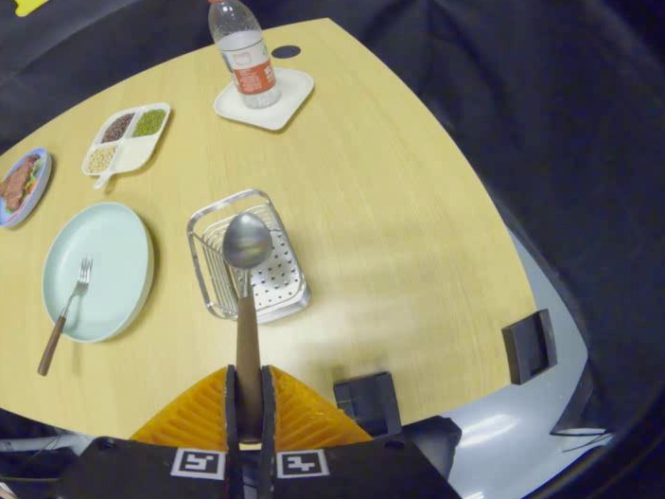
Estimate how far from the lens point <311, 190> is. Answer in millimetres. 338 mm
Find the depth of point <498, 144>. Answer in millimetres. 750 mm
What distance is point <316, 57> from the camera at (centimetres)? 43.6 cm
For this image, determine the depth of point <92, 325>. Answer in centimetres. 27.8 cm
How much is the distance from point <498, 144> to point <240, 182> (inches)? 30.7 in
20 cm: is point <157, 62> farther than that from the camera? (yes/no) Yes
